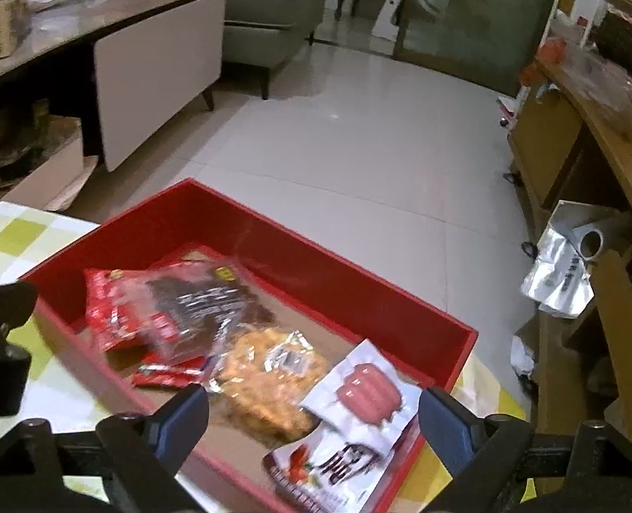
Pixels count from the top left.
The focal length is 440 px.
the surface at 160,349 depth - 0.276 m
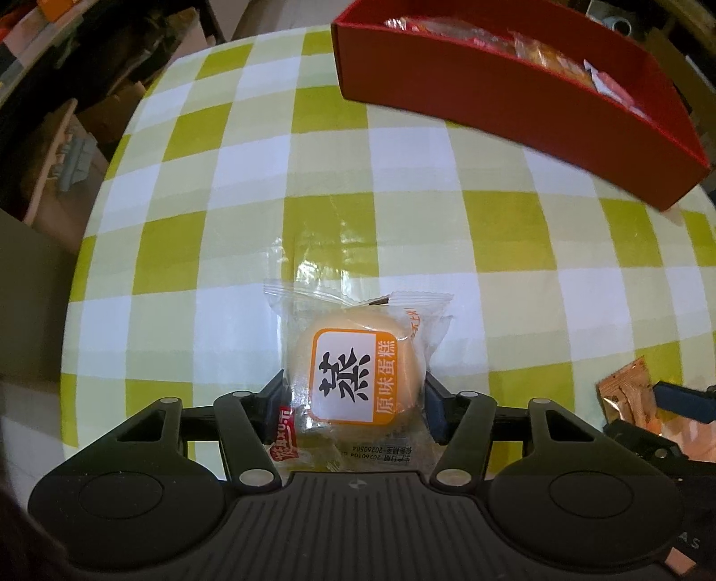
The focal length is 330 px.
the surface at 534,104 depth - 0.164 m
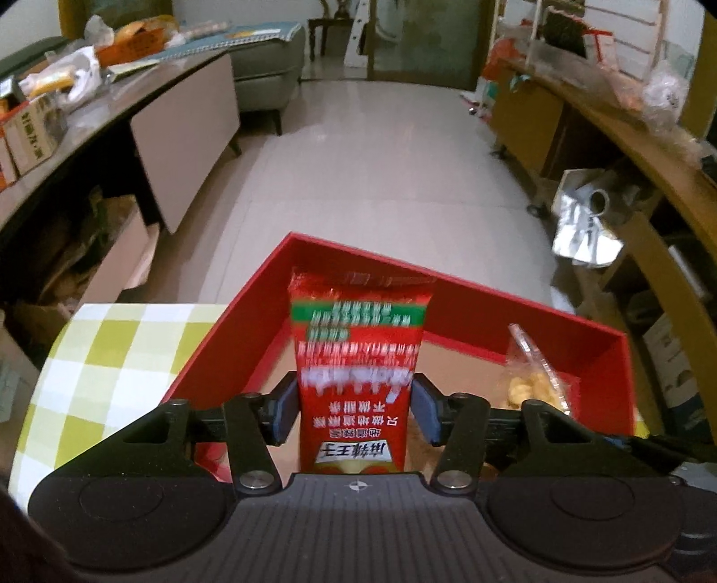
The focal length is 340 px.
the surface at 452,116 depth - 1.382 m
